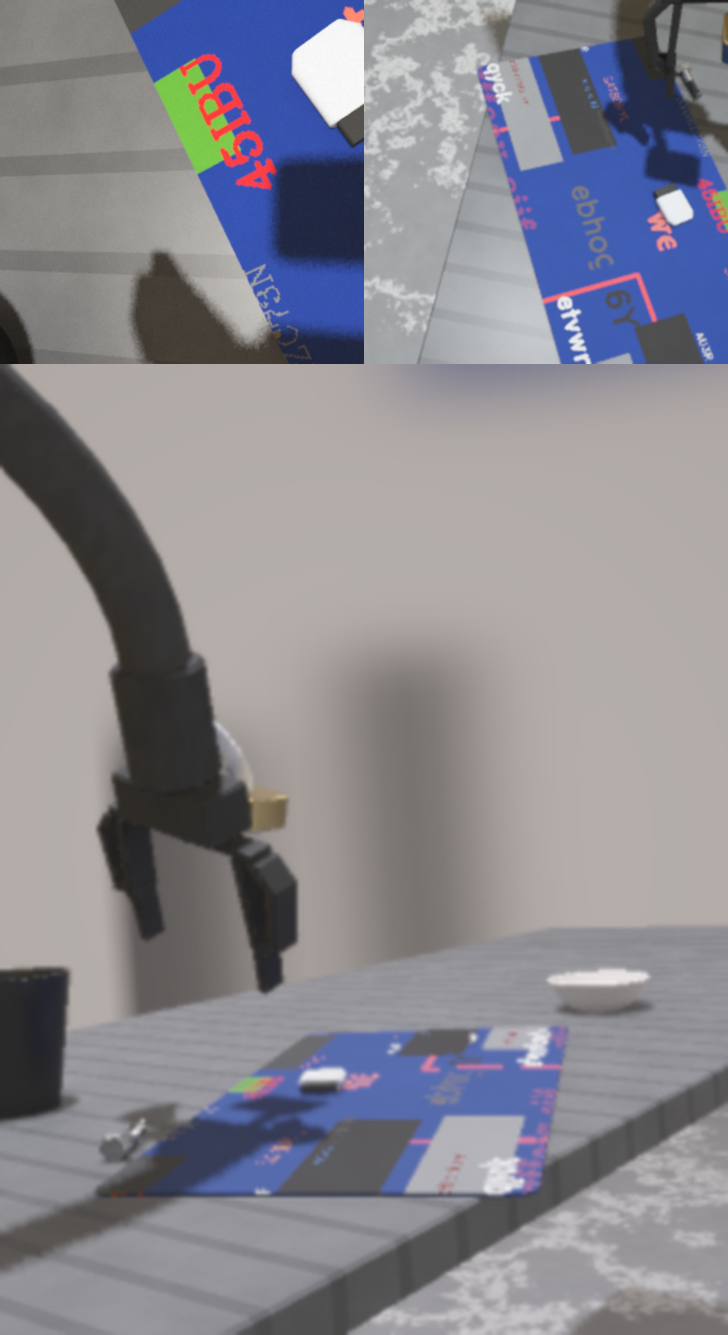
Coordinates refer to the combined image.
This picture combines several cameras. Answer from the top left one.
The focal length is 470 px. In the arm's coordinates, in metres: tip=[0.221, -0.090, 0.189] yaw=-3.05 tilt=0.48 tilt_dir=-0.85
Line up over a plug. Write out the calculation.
Plug: at (350, 80)
Spot straight below the gripper: (292, 289)
Error right in the image ≈ 0.021 m
Error up in the image ≈ 0.078 m
Image right, in the arm's axes = (cos(yaw), sin(yaw)) = (cos(-3.05), sin(-3.05)) = (-0.996, -0.091)
Image up, in the arm's axes = (-sin(yaw), cos(yaw)) = (0.091, -0.996)
Move = error right · image right + error up · image up = 0.021 · (-0.996, -0.091) + 0.078 · (0.091, -0.996) = (-0.014, -0.080) m
Target = tip + move = (0.221, -0.090) + (-0.014, -0.080) = (0.207, -0.170) m
Length of the move = √((-0.014)² + (-0.080)²) = 0.081 m
Lined up before the move (within 0.02 m)? 0.081 ≥ 0.02, so no
